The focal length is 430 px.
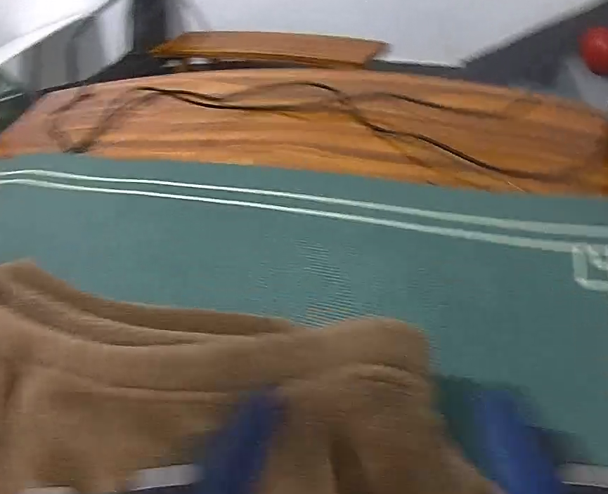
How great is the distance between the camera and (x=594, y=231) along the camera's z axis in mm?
250

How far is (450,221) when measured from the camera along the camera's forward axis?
0.28m

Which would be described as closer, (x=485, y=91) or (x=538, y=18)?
(x=485, y=91)

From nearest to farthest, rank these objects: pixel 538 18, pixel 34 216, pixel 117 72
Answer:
1. pixel 34 216
2. pixel 538 18
3. pixel 117 72

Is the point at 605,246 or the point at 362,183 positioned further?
the point at 362,183

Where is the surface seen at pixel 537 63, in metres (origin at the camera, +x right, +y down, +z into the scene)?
(0.898, -0.766, 1.450)

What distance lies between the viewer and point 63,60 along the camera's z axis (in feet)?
6.05

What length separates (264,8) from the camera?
1634mm

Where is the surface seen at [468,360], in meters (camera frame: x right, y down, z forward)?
(0.083, 0.058, 0.204)

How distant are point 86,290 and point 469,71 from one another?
67.03 inches

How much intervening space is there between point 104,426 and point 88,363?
0.04 m

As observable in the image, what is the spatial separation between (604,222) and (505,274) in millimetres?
99

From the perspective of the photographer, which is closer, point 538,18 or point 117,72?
point 538,18

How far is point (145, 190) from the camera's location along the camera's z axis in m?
0.35

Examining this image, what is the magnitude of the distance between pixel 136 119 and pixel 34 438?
38.9 centimetres

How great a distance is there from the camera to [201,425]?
0.17 m

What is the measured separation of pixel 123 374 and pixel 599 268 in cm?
28.2

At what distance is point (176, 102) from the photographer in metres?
0.48

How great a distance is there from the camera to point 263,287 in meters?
0.26

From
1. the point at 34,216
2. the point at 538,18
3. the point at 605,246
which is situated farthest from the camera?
the point at 538,18

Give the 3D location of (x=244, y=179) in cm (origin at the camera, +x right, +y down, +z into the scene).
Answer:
(-4.8, -5.3, 33.9)

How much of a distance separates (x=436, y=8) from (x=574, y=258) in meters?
1.55

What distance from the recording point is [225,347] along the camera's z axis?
0.19 metres
